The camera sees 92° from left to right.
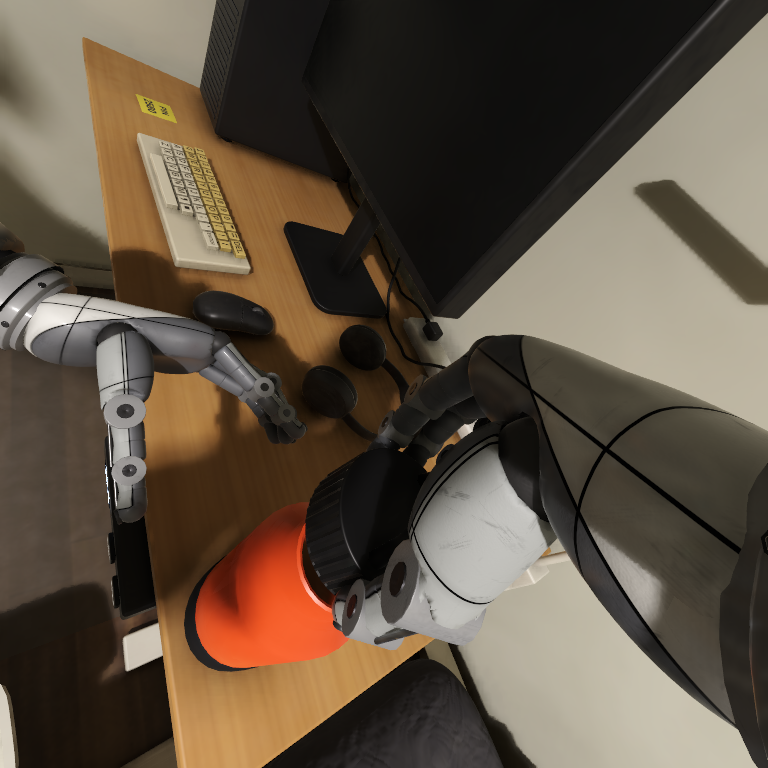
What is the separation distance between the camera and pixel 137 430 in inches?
9.32

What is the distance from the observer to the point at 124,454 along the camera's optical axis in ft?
0.757

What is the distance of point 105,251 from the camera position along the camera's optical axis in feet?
3.857

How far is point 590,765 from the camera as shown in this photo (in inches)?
24.90

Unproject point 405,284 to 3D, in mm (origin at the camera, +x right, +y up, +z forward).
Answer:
(52, 239, 882)

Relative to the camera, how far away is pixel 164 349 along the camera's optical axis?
0.262m

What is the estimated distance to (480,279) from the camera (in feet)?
1.432

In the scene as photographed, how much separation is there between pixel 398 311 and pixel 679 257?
18.75 inches

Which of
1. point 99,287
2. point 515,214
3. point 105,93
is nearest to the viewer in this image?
point 515,214

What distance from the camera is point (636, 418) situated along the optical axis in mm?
63

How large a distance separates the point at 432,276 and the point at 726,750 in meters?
0.749

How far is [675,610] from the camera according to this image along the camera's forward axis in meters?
0.049

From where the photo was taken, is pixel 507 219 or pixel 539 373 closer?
pixel 539 373

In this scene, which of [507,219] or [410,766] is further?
[410,766]

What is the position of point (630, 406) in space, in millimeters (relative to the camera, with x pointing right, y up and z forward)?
(44, -4, 66)

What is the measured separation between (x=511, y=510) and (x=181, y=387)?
45.3 cm

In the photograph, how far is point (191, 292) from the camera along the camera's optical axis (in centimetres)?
52.7

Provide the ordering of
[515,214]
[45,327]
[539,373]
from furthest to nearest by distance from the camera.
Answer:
1. [515,214]
2. [45,327]
3. [539,373]

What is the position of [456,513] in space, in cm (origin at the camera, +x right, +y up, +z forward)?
(1.7, -3.0, 8.5)

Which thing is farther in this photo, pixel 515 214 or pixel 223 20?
pixel 223 20

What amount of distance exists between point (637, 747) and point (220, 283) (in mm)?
974

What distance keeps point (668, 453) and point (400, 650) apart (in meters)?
0.458

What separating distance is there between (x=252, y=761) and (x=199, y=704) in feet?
0.207
